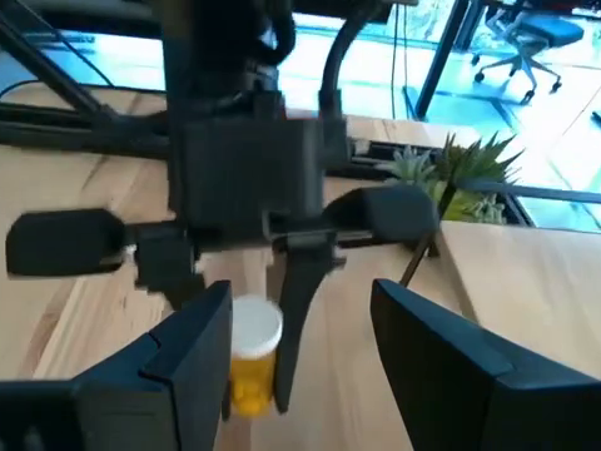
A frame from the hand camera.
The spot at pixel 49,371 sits 12 inches from the camera.
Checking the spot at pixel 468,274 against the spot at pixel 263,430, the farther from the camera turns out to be the spot at pixel 263,430.
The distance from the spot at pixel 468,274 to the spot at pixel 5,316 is 15 inches.
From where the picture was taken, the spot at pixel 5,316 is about 13 inches away.
